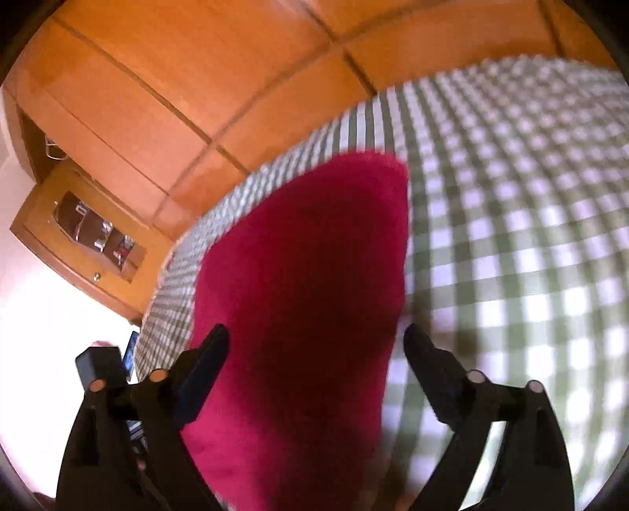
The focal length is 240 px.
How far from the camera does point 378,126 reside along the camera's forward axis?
247 mm

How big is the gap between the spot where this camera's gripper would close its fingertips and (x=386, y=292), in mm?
45

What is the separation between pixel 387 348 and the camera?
11.6 cm

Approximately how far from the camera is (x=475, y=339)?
0.09 m

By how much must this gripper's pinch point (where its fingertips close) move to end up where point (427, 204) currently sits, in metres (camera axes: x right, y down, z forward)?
(0.076, -0.077, 0.019)

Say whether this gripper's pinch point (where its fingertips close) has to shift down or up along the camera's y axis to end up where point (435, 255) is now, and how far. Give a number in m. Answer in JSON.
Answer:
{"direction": "up", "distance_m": 0.042}

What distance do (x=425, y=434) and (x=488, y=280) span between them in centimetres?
8.0

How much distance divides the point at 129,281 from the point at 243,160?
6.617 feet

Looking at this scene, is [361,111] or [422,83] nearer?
[422,83]

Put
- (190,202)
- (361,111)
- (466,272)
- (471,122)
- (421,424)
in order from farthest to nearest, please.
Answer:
(190,202), (361,111), (471,122), (466,272), (421,424)

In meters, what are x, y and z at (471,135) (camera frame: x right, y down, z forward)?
(0.135, -0.111, 0.153)

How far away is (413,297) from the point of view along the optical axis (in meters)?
0.13

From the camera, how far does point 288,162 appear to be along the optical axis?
0.37 m

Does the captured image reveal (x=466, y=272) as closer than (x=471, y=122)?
Yes

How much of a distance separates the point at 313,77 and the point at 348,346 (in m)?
0.42

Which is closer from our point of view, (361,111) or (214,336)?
(214,336)

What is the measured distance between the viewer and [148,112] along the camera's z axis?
0.43 m

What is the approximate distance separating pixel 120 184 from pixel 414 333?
1.13 metres

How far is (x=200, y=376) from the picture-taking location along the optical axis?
0.07 meters

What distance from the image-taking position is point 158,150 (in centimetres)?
55.3

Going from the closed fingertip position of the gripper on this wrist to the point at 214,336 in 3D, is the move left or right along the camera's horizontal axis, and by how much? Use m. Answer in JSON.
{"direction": "left", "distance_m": 0.043}

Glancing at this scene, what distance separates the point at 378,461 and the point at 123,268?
253.4cm

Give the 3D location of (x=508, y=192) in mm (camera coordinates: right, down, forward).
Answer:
(122, -46, 111)

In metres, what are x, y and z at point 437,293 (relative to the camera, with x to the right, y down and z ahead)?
(0.065, 0.014, 0.117)

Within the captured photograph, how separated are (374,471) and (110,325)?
8.037ft

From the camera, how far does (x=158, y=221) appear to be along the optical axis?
937 mm

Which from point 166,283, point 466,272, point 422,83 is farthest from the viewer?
point 166,283
